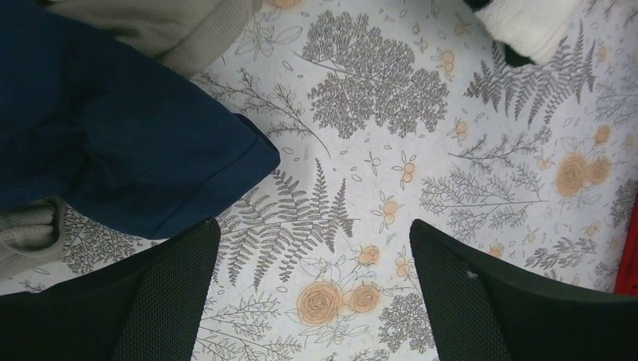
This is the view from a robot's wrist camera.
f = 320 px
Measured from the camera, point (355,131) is 25 cm away.
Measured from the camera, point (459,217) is 30 cm away.
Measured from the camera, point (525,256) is 33 cm away.
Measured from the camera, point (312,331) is 27 cm away.
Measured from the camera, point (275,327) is 26 cm away.
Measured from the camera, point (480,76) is 28 cm away.
